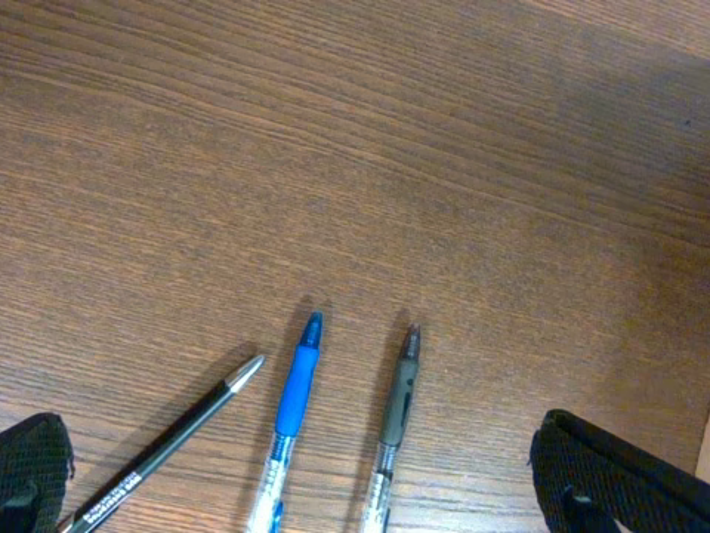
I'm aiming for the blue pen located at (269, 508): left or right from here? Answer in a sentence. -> Relative to the end effector, the blue pen located at (269, 508) falls on the left.
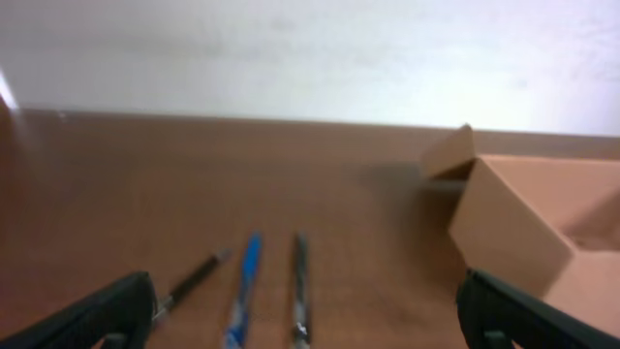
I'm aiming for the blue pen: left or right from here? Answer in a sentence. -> Relative to the end effector, the blue pen falls on the left.
